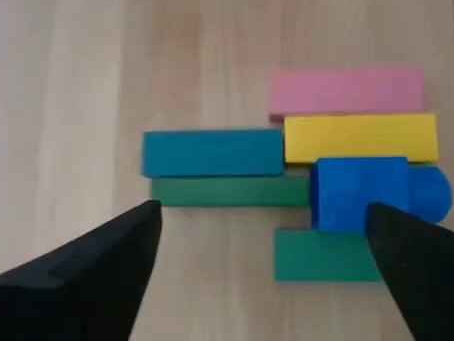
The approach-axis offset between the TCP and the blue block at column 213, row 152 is 5.6 cm.
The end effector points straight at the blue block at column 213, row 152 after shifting 2.1 cm left and 0.6 cm up.
